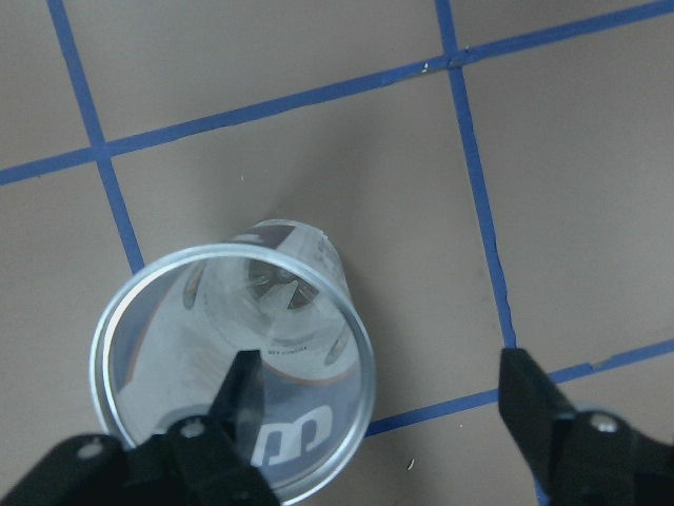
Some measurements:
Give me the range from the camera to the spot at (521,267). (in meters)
About 0.351 meters.
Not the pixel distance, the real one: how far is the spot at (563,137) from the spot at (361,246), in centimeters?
About 16.0 centimeters.
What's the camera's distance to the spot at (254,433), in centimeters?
About 14.3 centimeters.
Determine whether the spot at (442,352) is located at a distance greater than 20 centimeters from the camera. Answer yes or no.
Yes.
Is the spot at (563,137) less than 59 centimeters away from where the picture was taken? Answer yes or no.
Yes.
